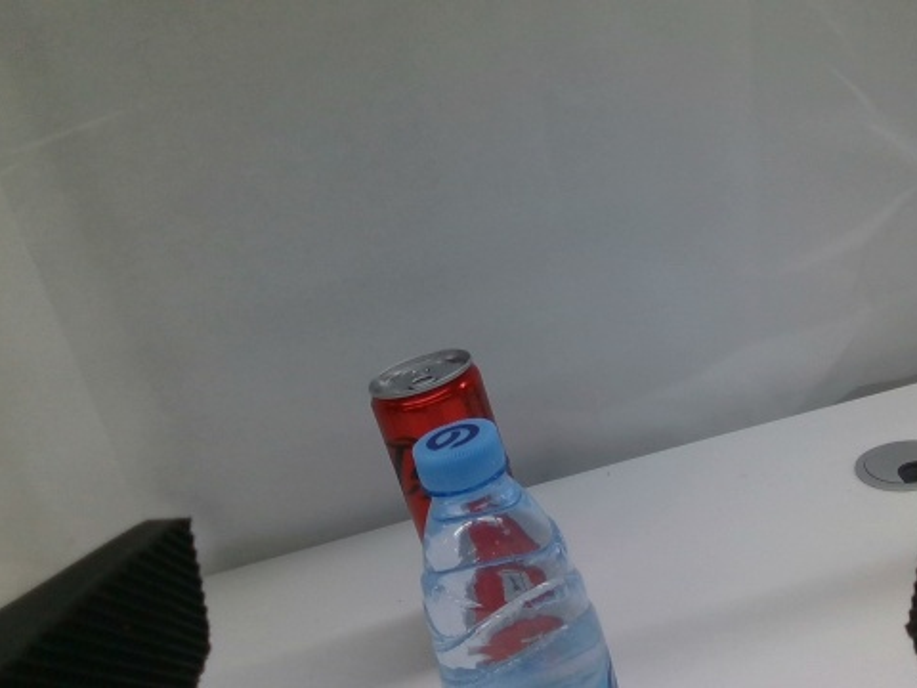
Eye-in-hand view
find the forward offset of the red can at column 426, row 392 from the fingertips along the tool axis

I'd say 281 millimetres.

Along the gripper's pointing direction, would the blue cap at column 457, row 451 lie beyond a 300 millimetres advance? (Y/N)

N

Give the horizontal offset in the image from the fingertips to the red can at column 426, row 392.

55 millimetres left or so.

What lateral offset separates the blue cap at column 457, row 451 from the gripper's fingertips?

Roughly 30 millimetres left.

